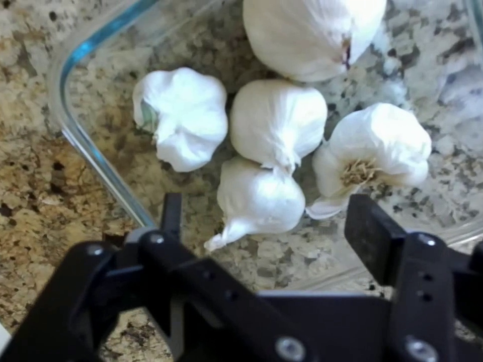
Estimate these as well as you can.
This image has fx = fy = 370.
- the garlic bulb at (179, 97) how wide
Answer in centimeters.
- approximately 4.6 cm
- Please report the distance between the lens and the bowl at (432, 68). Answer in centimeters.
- approximately 19.5 cm
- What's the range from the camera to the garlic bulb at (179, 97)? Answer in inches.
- approximately 6.8 in
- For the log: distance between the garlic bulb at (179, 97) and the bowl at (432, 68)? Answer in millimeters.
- approximately 136 mm
